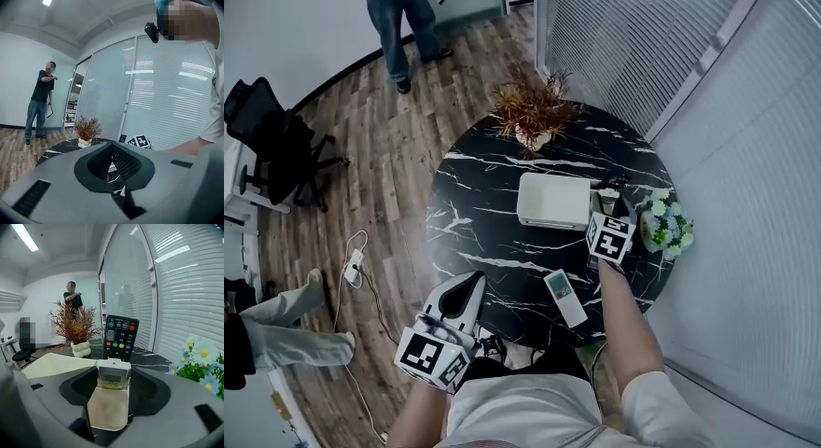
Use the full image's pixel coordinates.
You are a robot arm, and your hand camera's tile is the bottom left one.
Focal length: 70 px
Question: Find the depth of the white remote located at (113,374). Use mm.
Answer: Estimated at 85 mm.

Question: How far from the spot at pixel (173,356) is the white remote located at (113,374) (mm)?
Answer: approx 336 mm

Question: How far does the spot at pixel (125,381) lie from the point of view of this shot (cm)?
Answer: About 8.7 cm.

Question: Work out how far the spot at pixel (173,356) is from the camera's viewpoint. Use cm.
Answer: Maybe 24.3 cm.

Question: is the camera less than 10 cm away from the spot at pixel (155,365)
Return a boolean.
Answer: false

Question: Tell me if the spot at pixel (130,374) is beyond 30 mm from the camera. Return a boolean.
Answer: true

